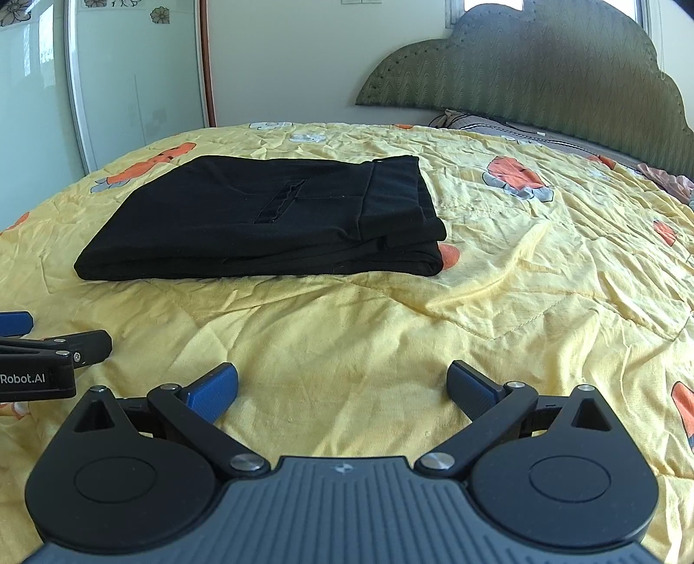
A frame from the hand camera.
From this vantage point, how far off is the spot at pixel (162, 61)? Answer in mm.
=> approximately 943 millimetres
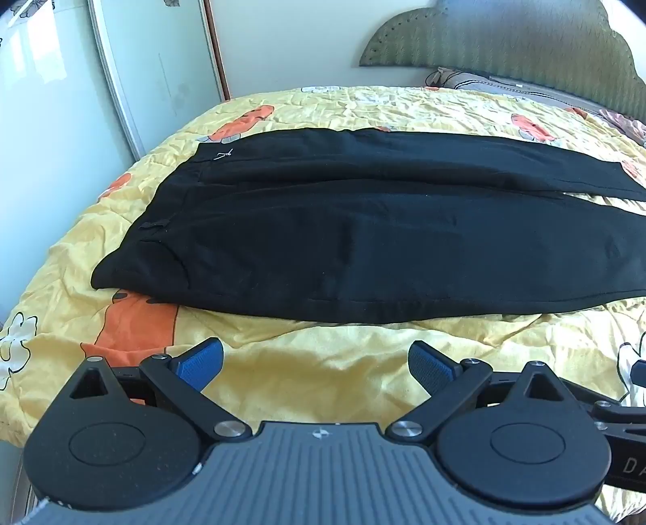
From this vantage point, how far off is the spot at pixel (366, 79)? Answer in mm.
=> approximately 1316 millimetres
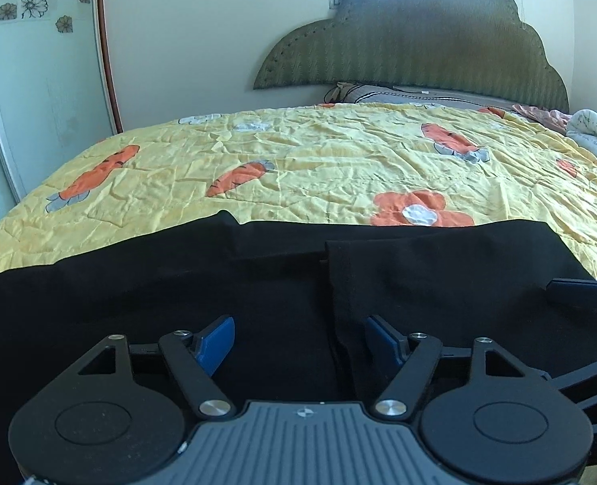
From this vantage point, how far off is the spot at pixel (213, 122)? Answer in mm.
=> approximately 622 millimetres
